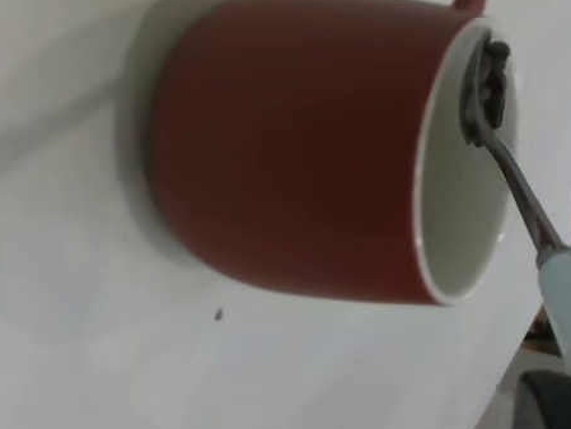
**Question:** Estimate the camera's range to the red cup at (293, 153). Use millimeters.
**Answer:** roughly 199 mm

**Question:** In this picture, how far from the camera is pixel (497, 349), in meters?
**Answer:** roughly 0.616 m

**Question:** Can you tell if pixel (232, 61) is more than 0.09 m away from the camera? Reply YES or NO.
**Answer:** YES

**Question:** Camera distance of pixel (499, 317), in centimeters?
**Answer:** roughly 60.3 cm

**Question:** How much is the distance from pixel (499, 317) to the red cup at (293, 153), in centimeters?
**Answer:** roughly 44.7 cm

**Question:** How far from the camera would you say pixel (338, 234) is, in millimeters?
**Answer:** roughly 201 mm

